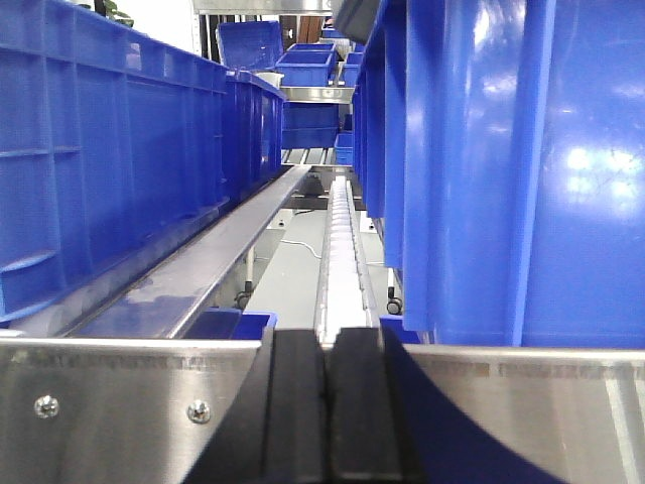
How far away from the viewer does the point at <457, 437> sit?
Roughly 7.3 cm.

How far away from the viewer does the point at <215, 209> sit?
Roughly 55.1 cm.

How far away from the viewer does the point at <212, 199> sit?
Roughly 54.6 cm.

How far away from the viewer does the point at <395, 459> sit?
Roughly 7.1 cm.

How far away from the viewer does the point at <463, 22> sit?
Roughly 18.1 cm.

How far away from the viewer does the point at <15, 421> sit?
Roughly 19.4 cm.

